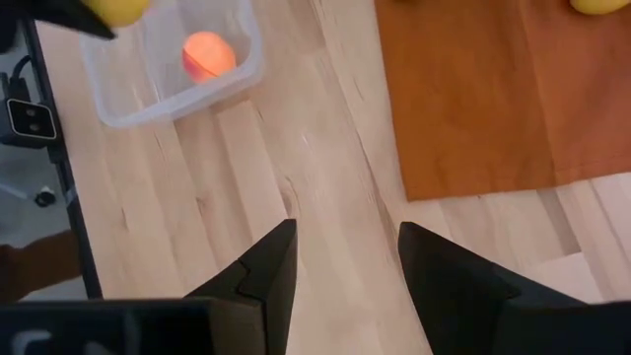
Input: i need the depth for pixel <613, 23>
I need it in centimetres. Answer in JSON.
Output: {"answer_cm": 26.0}
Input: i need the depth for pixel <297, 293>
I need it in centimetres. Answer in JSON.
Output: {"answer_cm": 31.6}
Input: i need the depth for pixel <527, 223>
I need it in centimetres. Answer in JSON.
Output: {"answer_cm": 27.3}
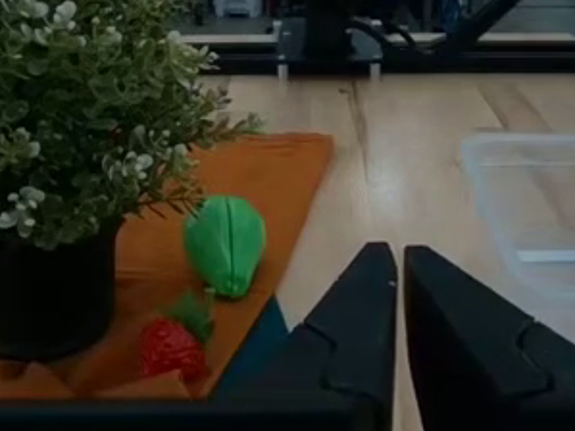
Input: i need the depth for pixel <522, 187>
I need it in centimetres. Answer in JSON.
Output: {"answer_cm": 47.7}
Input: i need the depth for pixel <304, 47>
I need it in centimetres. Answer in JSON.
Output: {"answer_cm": 71.8}
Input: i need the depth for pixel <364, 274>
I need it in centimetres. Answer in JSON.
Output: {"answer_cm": 9.2}
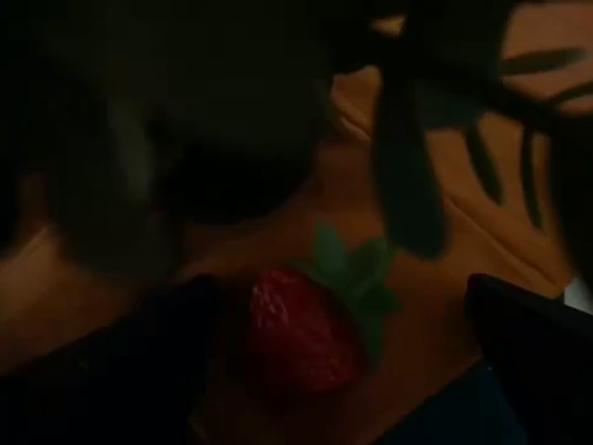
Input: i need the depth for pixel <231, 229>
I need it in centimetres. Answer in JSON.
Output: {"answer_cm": 12.9}
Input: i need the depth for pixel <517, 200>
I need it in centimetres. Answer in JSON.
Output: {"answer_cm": 13.2}
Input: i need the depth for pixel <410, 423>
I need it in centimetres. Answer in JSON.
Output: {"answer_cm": 10.2}
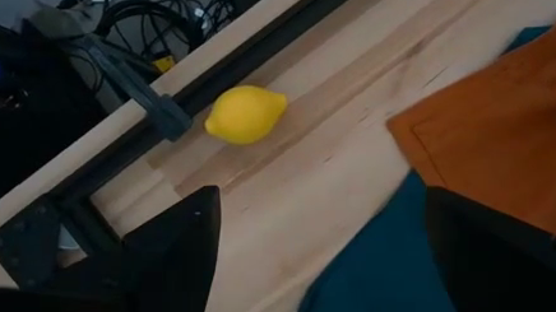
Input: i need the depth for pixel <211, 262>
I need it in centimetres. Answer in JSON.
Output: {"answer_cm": 9.7}
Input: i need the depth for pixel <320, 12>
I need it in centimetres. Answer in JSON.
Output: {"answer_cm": 31.8}
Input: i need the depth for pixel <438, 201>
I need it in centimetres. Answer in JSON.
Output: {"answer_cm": 9.9}
